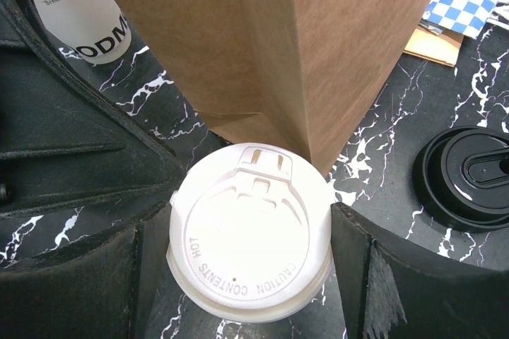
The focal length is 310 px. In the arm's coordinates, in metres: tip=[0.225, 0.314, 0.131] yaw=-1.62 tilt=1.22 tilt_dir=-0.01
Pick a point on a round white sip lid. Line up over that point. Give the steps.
Round white sip lid: at (249, 252)
Where the gripper would land: (249, 208)
Gap right in the image ≈ 0.001 m
Gap up in the image ≈ -0.021 m
Image right, in the arm's axes = (cos(yaw), sin(yaw)) = (cos(-1.62), sin(-1.62)) = (-0.049, -0.999)
Image up, in the arm's axes = (-sin(yaw), cos(yaw)) = (0.999, -0.049)
Move = gap right × image right + gap up × image up = 0.001 × (-0.049, -0.999) + (-0.021) × (0.999, -0.049) = (-0.021, 0.000) m
New position = tip + move = (0.225, 0.314) + (-0.021, 0.000) = (0.204, 0.314) m
Distance to move = √((-0.021)² + 0.000²) = 0.021 m
Lined up before moving (within 0.02 m)? 0.021 ≥ 0.02, so no
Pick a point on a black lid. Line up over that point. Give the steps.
Black lid: at (474, 167)
Where the gripper would land: (249, 208)
Gap right in the image ≈ 0.164 m
Gap up in the image ≈ 0.049 m
Image right, in the arm's axes = (cos(yaw), sin(yaw)) = (cos(-1.62), sin(-1.62)) = (-0.049, -0.999)
Image up, in the arm's axes = (-sin(yaw), cos(yaw)) = (0.999, -0.049)
Move = gap right × image right + gap up × image up = 0.164 × (-0.049, -0.999) + 0.049 × (0.999, -0.049) = (0.041, -0.166) m
New position = tip + move = (0.225, 0.314) + (0.041, -0.166) = (0.266, 0.148) m
Distance to move = √(0.041² + (-0.166)²) = 0.171 m
Lined up before moving (within 0.02 m)? 0.171 ≥ 0.02, so no
